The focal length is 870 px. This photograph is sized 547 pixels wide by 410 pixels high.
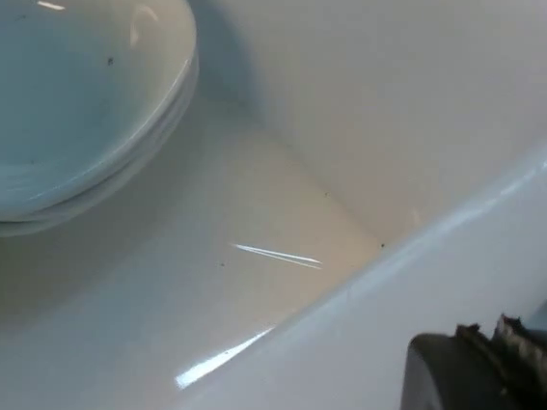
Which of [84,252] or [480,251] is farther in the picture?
[84,252]

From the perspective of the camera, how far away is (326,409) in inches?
6.30

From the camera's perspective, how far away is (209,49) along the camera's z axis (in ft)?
1.16

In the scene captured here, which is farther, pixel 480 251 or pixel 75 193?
pixel 75 193

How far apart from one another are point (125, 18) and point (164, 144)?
52 millimetres

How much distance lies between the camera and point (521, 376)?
0.357ft

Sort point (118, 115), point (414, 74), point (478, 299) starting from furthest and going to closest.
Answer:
point (118, 115) > point (414, 74) > point (478, 299)

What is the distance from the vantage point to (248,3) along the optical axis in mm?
309

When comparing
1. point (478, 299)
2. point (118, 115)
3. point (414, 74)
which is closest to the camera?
point (478, 299)

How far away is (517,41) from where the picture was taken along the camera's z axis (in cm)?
21.9

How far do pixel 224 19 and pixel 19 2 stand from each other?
0.283ft

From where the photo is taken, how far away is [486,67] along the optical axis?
0.23 metres

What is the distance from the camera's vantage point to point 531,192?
186 millimetres

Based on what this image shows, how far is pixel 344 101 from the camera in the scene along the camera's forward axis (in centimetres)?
29.6

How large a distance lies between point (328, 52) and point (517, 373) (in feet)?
0.63

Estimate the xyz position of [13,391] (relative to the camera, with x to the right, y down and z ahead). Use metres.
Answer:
(-0.090, 0.065, 0.298)

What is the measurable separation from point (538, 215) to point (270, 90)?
6.38 inches

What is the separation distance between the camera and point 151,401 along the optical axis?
0.30 meters

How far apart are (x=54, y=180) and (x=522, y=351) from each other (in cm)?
20.7

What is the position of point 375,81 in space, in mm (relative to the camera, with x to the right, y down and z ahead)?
(31, -38, 276)

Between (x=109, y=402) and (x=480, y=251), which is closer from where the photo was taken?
(x=480, y=251)

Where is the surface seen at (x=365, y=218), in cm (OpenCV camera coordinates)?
(3.3, 0.5, 32.7)

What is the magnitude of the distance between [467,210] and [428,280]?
18mm
